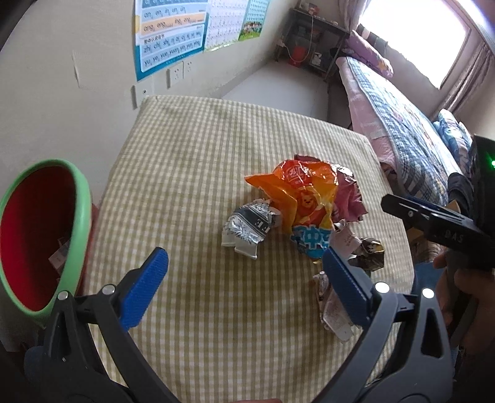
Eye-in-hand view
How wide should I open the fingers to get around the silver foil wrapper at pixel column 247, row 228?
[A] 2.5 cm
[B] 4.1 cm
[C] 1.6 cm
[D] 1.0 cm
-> B
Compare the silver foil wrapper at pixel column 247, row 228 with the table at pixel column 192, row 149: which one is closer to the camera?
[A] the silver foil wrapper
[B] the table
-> A
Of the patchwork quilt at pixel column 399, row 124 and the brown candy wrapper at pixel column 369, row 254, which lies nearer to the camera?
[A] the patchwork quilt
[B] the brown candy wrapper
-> B
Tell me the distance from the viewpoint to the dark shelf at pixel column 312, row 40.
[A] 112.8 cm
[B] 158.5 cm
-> B
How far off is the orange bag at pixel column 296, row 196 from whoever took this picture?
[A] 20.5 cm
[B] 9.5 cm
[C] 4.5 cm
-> A
